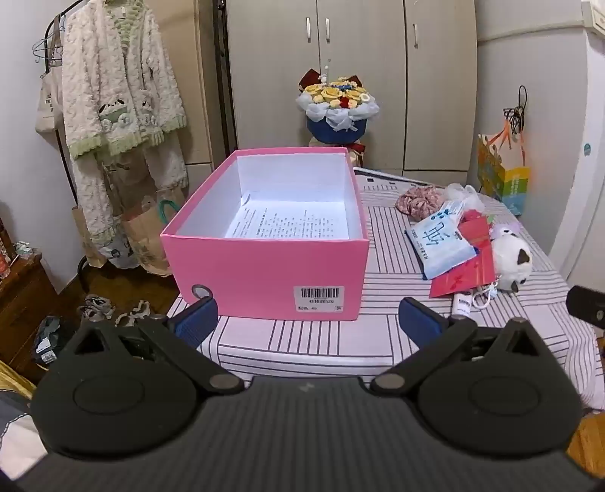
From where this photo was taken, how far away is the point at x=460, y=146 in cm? roughly 110.4 centimetres
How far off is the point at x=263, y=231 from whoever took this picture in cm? roughly 46.0 centimetres
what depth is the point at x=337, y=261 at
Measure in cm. roughly 25.4 centimetres
